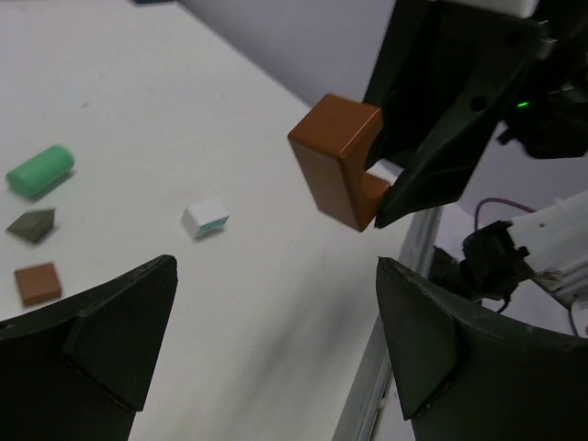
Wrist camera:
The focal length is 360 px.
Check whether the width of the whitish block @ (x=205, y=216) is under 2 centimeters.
No.
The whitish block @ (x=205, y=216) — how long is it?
5.4 centimeters.
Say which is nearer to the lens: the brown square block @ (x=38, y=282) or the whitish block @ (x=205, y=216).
The brown square block.
